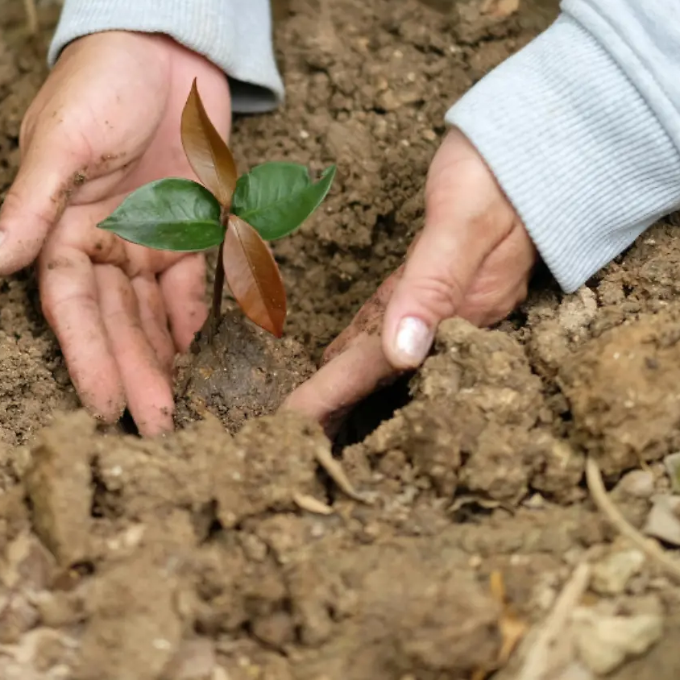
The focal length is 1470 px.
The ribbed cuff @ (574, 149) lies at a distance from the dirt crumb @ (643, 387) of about 11.2 cm.
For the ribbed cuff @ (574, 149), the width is 9.0 cm.
